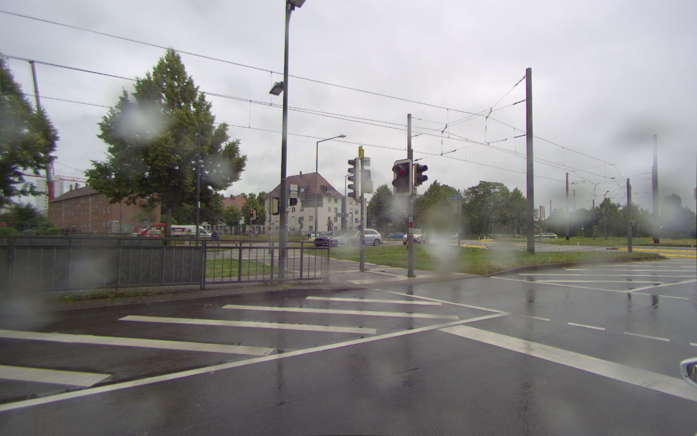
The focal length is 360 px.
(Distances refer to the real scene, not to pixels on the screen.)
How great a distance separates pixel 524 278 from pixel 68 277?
395 inches

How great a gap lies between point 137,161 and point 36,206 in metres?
75.1

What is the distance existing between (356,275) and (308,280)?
188 cm

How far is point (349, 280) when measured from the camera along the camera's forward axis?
877 cm

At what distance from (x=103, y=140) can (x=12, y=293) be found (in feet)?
82.9

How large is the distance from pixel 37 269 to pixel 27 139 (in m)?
23.8

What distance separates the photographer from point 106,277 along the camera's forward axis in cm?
624

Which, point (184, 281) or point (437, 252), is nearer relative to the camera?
point (184, 281)

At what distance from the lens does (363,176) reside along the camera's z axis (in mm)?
12459

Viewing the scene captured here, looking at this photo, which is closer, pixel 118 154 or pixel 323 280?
pixel 323 280

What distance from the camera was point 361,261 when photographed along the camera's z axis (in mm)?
14574

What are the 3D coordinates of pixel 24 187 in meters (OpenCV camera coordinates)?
(-22.17, -2.17, 24.29)

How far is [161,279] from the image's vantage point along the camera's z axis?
675 cm

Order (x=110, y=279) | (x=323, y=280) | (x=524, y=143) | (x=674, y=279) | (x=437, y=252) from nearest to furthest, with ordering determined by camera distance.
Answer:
(x=110, y=279), (x=323, y=280), (x=674, y=279), (x=524, y=143), (x=437, y=252)

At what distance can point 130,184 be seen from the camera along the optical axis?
2656cm

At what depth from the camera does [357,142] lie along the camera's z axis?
490 inches

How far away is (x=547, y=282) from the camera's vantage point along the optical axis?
28.8 feet

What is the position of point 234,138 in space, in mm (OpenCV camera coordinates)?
(-9952, -6750, 30541)

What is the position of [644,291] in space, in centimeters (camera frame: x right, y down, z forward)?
(645, 149, 786)

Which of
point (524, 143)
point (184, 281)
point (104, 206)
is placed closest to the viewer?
point (184, 281)

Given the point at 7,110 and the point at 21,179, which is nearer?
the point at 7,110

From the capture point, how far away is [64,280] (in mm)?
5933

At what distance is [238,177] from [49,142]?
43.1 feet
